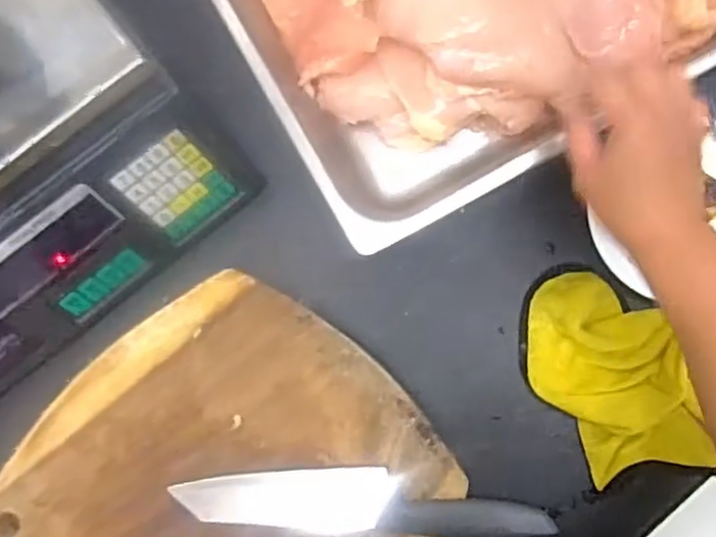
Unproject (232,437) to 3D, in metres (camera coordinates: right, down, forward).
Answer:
(-0.088, 0.125, 0.531)

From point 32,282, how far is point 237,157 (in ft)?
0.547

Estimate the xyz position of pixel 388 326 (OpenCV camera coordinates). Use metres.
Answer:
(0.028, 0.047, 0.557)

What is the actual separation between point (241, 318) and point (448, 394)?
169mm

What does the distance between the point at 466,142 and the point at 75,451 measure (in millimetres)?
373

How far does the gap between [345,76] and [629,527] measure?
40.5cm

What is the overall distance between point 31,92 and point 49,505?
288 millimetres

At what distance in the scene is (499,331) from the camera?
1.763 feet

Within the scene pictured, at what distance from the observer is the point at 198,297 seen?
54.3 centimetres

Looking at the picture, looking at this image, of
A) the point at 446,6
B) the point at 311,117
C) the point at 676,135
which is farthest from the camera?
the point at 311,117

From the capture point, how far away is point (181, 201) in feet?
1.750

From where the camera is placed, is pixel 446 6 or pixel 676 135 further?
pixel 446 6

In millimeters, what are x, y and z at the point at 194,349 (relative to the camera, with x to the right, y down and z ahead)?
(-116, 61, 543)

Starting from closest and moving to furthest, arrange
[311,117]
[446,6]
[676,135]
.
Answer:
[676,135] → [446,6] → [311,117]

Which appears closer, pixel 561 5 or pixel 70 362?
pixel 561 5

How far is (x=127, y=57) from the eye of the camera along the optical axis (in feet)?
1.546

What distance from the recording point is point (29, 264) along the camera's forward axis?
0.520 meters

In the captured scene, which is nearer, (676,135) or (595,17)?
(676,135)

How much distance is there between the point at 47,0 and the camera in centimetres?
46.8

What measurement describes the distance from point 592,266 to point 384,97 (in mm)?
211

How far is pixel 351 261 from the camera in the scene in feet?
1.843

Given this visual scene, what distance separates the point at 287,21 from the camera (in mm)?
565

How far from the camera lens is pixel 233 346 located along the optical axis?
1.769ft
